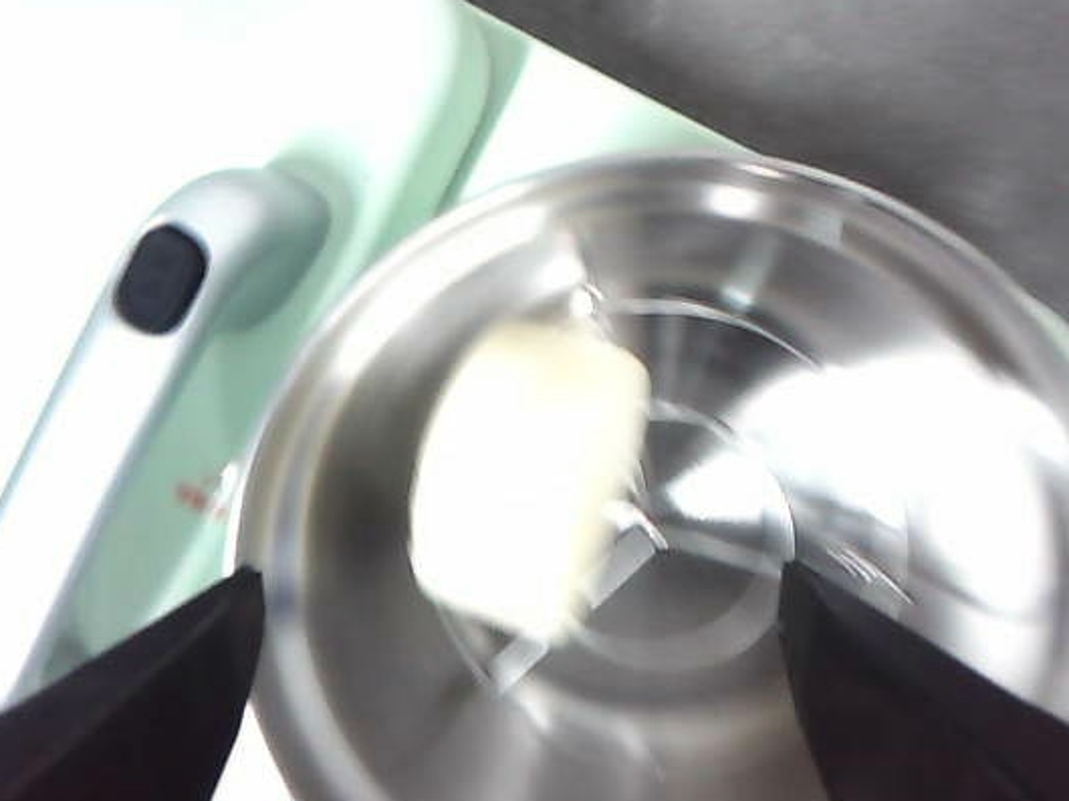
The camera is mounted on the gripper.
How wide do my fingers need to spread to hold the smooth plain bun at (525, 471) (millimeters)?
44

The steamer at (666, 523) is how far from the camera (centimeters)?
20.3

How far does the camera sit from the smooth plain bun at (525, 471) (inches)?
6.9

